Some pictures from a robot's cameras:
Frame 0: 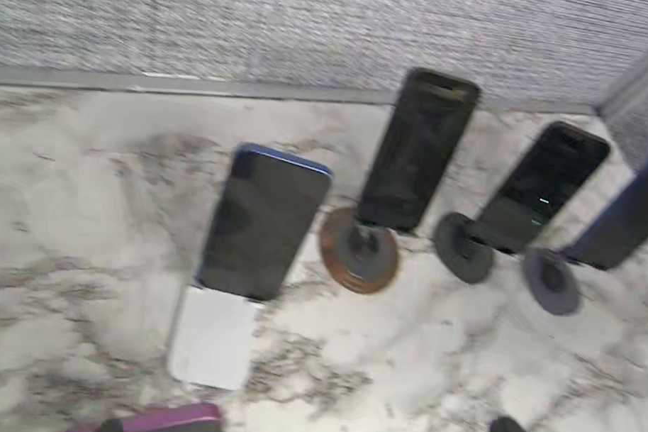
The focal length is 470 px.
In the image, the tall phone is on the right.
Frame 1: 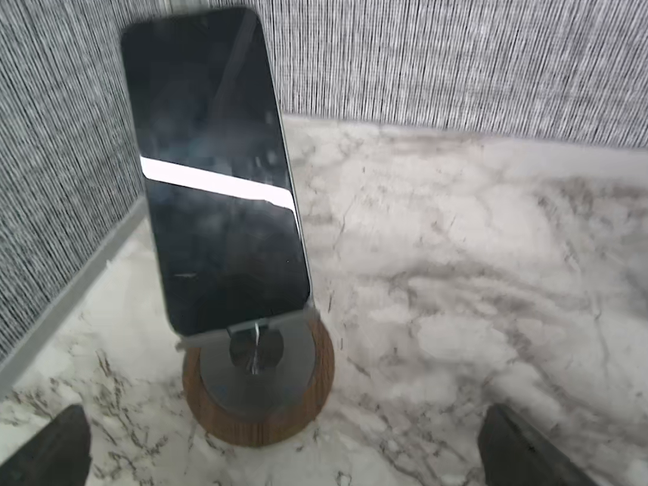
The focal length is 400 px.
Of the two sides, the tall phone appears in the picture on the left.
